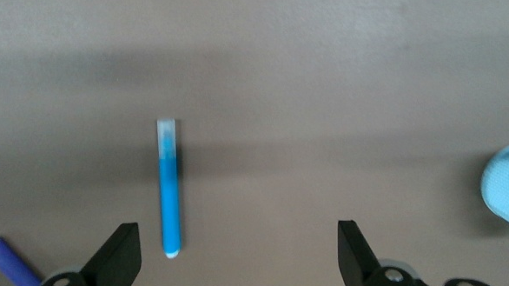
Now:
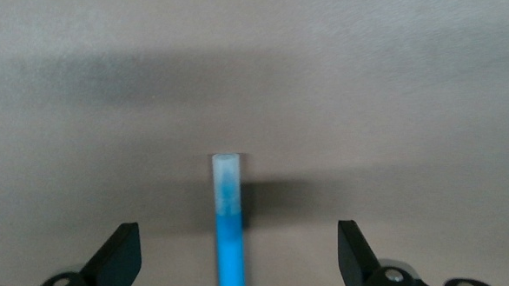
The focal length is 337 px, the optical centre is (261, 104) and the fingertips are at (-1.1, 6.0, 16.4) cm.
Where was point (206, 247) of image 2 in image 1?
[152, 188]
